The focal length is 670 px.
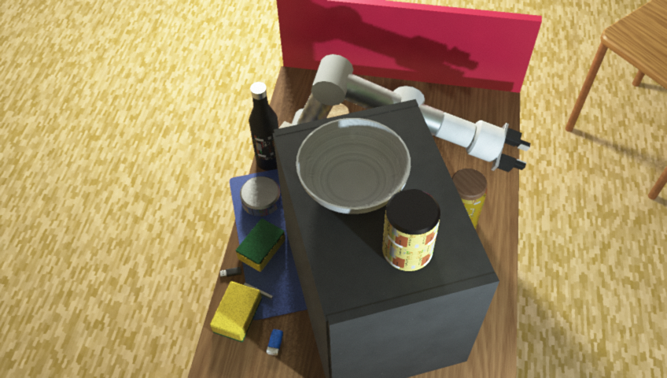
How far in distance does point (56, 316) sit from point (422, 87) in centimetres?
134.9

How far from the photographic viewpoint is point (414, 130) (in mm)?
1123

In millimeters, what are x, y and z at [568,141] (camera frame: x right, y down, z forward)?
(864, -175, 2463)

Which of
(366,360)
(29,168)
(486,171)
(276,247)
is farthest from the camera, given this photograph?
(29,168)

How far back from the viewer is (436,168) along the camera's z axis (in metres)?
1.077

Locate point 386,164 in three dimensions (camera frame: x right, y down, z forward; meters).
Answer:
(0.085, -0.040, 1.068)

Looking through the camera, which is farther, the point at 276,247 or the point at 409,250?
the point at 276,247

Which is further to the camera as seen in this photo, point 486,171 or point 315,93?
point 486,171

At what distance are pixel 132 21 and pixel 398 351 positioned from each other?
2.261 metres

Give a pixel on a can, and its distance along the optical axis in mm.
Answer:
(410, 229), 884 mm

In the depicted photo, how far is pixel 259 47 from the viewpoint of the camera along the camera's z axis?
9.091ft

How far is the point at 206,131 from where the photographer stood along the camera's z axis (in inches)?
99.04

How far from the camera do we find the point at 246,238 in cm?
133.6

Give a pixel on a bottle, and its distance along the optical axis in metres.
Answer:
(263, 128), 1.363 metres

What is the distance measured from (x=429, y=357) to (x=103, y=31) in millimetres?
2255

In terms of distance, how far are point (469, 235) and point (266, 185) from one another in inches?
21.24

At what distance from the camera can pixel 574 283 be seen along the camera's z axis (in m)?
2.133

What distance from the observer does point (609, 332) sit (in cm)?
203.5

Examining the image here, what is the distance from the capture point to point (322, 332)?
1029 mm
